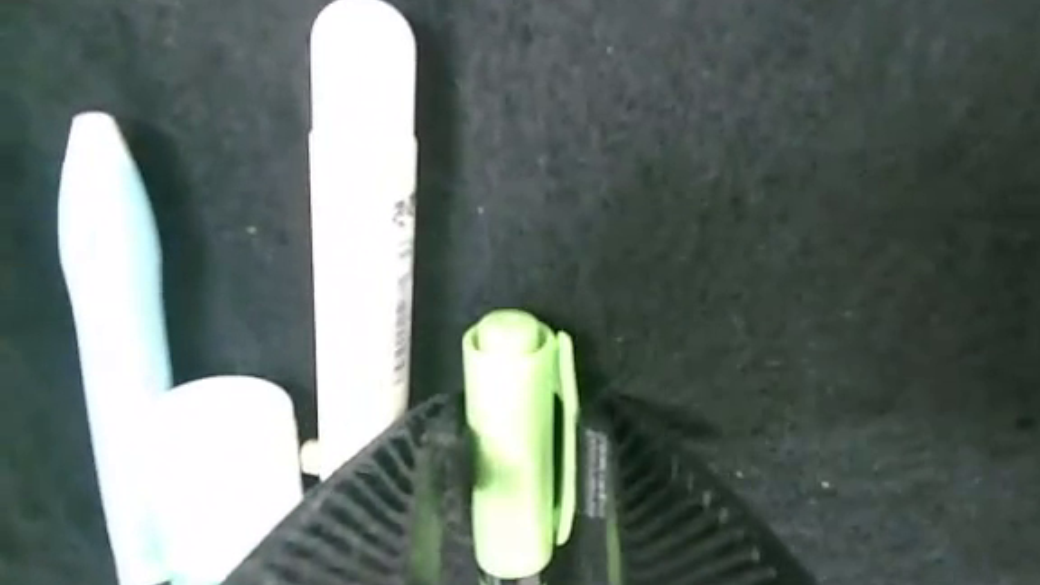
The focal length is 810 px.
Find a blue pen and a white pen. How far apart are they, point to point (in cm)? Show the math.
Blue pen: pixel (109, 304), depth ≈ 11.1 cm
White pen: pixel (363, 195), depth ≈ 10.2 cm
Difference in the image plane ≈ 3.9 cm
Depth difference = 11.1 − 10.2 = 0.9 cm
Total distance = √(difference in the image plane² + depth difference²) = √(3.9² + 0.9²) = 4.0 cm
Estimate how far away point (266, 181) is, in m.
0.110
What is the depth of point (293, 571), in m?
0.093
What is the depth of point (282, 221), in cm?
11.2
